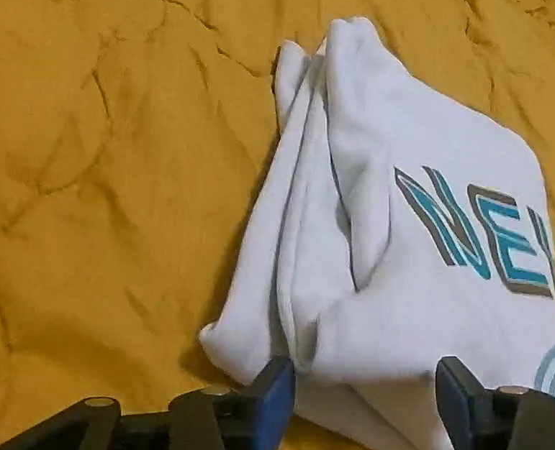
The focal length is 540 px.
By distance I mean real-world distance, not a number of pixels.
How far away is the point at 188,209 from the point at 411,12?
383 millimetres

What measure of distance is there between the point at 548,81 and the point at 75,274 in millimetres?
705

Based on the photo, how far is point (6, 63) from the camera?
0.19 meters

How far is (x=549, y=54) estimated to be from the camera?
0.76m

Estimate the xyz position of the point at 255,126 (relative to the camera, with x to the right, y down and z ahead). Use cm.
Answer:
(-1.2, -5.2, 27.8)

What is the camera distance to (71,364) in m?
0.16

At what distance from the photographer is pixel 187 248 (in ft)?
0.68

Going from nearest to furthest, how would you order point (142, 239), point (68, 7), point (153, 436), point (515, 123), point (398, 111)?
point (153, 436) → point (142, 239) → point (68, 7) → point (398, 111) → point (515, 123)

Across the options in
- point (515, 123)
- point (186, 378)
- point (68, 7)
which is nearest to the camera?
point (186, 378)

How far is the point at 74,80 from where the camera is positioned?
0.708ft

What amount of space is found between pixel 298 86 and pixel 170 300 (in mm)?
163

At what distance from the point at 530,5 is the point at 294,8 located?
715mm

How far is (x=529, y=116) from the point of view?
54.7 cm

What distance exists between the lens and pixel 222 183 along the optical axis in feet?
0.79

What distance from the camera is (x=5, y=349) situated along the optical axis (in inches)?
5.82

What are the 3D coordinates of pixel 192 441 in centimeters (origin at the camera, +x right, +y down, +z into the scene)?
(-1.5, 3.6, 8.5)

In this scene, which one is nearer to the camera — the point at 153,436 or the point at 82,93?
the point at 153,436

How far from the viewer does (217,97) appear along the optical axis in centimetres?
27.1

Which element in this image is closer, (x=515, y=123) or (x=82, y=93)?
(x=82, y=93)

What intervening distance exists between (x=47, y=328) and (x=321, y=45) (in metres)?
0.25

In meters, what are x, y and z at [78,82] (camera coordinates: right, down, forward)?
(-0.088, -0.061, 0.217)

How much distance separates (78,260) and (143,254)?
0.03m
